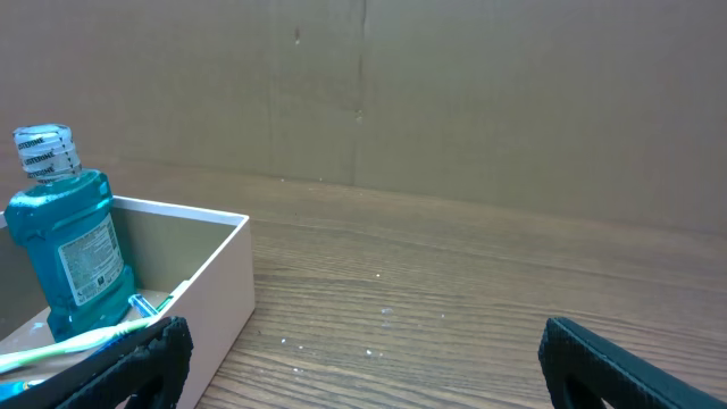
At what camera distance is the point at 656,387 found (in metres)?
0.059

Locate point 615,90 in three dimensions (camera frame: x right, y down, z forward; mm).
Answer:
(358, -158, 512)

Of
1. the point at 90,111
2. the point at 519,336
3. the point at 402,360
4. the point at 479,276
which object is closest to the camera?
the point at 402,360

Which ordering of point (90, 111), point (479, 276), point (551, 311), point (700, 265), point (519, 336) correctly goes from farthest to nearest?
1. point (90, 111)
2. point (700, 265)
3. point (479, 276)
4. point (551, 311)
5. point (519, 336)

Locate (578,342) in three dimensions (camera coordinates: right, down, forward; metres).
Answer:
(0.046, 0.030, 0.077)

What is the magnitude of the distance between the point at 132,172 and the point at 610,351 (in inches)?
28.39

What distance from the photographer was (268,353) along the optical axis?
313 millimetres

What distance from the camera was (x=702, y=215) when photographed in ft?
1.849

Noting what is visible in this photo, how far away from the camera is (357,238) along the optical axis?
1.610 ft

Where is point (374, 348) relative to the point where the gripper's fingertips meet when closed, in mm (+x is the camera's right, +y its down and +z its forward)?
(13, 94, 231)

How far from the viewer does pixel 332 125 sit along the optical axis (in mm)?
605

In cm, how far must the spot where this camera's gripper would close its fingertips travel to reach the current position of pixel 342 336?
25.6

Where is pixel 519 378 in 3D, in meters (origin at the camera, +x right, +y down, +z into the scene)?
(0.133, 0.147, 0.306)

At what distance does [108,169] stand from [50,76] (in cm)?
19.8

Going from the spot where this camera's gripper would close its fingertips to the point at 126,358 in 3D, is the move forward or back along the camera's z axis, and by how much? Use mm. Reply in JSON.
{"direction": "back", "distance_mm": 22}

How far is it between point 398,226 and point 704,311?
1.170 feet

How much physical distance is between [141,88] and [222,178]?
0.680 feet

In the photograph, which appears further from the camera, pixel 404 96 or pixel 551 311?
pixel 404 96

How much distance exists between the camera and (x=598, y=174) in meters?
0.566

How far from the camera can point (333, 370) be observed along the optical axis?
0.991ft

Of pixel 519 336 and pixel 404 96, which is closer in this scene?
pixel 519 336

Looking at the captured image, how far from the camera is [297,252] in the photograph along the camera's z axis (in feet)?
1.480

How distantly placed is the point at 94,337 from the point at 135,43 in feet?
1.668

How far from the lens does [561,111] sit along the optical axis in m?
0.537

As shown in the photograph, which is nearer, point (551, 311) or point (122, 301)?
point (122, 301)

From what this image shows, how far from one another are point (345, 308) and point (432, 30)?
1.311 ft

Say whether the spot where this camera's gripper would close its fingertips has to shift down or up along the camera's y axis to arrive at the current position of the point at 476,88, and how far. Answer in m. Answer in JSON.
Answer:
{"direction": "up", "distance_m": 0.205}
